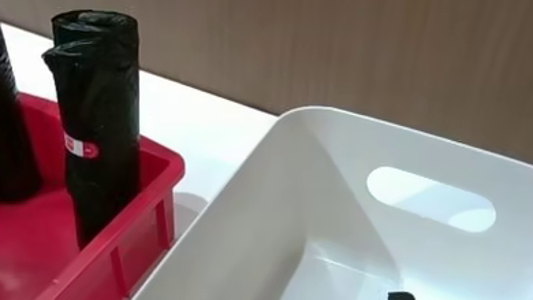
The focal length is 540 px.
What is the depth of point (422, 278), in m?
0.37
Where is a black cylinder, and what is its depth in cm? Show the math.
Pixel: (93, 58)
Opposite edges: (63, 128), (138, 128)
Apparent size = 138 - 63 = 75 px
True size ≈ 4.3 cm
Depth = focal length · true size / apparent size = 540 · 4.3 / 75 = 31.0 cm
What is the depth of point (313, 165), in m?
0.35
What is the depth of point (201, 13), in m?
0.50
